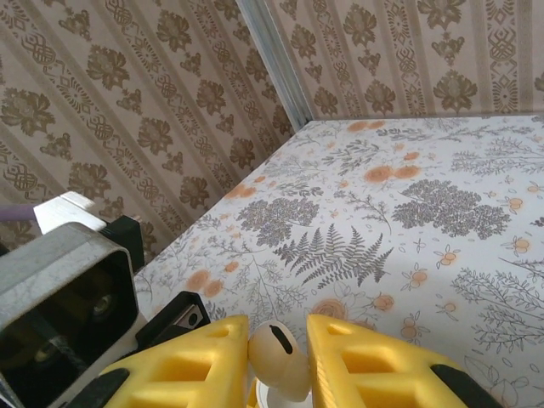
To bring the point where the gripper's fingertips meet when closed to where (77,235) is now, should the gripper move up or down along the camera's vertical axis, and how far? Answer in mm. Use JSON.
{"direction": "up", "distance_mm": 26}

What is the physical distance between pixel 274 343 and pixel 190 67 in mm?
652

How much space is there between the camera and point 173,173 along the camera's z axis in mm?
658

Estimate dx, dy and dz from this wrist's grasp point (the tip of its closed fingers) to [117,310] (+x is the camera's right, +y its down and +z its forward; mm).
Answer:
(-55, 1, 19)

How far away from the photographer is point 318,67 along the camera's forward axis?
0.705 m

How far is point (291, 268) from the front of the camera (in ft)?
1.363

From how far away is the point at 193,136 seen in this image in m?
0.671

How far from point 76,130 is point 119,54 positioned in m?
0.149

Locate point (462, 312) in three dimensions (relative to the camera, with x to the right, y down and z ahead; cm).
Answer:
(16.1, 9.3, 28.1)

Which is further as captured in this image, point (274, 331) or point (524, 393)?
point (524, 393)

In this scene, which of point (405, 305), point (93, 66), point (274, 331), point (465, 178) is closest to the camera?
point (274, 331)

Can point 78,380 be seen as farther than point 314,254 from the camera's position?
No

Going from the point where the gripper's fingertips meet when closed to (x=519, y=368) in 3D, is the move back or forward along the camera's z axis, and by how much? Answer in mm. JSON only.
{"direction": "forward", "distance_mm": 141}

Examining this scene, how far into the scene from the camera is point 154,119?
618mm

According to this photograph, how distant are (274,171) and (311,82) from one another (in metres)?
0.249

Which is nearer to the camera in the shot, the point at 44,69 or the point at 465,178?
the point at 465,178

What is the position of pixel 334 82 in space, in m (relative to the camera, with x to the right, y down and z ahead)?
(0.127, -0.256, 0.702)

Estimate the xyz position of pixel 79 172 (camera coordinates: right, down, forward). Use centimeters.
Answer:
(-32.9, -5.3, 55.5)

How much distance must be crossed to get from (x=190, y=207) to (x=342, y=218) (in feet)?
1.190

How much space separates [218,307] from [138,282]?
20.0cm

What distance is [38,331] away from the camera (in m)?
0.088

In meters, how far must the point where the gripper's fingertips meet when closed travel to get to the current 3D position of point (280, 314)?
0.285

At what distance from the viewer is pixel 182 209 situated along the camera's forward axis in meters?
0.682

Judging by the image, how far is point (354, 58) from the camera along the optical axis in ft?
2.063

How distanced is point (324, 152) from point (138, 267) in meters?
0.517

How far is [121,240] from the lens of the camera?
119 mm

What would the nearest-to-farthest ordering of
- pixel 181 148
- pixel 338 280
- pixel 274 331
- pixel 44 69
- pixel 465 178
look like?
1. pixel 274 331
2. pixel 338 280
3. pixel 465 178
4. pixel 44 69
5. pixel 181 148
